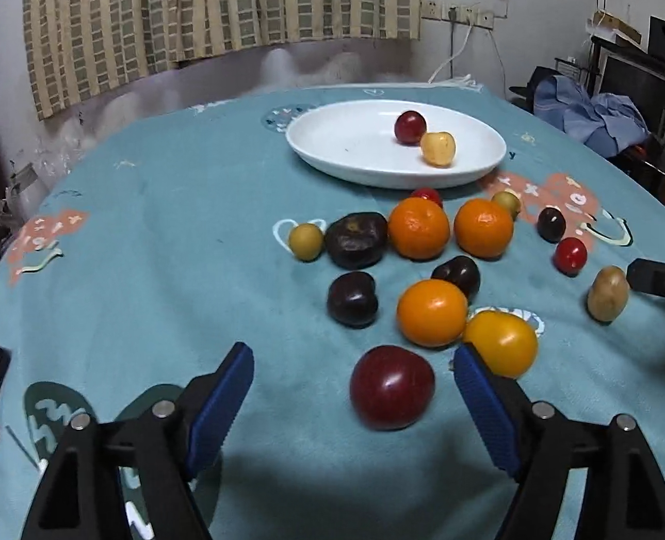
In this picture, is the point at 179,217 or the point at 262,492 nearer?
the point at 262,492

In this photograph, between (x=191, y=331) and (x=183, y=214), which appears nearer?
(x=191, y=331)

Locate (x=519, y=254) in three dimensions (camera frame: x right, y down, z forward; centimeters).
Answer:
(14.6, -1.2, 21.8)

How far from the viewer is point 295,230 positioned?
220mm

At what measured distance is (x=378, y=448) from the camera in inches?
5.05

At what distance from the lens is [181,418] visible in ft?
0.231

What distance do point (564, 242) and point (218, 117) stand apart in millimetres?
546

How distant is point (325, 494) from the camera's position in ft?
0.371

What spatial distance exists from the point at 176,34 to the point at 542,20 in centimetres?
150.2

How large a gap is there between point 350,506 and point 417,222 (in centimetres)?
17.3

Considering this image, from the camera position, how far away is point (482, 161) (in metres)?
0.316

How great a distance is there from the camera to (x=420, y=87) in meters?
0.600

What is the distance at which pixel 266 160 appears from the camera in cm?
34.6

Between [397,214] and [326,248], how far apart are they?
54 millimetres

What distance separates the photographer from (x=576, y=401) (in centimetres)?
12.6

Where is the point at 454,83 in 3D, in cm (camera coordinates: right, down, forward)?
(28.8, -45.2, 62.9)

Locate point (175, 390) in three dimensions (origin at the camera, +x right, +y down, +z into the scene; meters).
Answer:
(-0.086, 0.066, 0.148)

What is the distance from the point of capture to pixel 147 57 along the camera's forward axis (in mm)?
718

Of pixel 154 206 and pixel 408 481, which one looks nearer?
pixel 408 481

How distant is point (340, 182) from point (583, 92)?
133.5 cm

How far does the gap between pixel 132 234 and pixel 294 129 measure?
0.216 metres

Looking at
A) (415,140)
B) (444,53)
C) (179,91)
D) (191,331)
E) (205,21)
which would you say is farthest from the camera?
(444,53)

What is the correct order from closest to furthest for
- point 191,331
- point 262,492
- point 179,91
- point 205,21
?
1. point 262,492
2. point 191,331
3. point 205,21
4. point 179,91
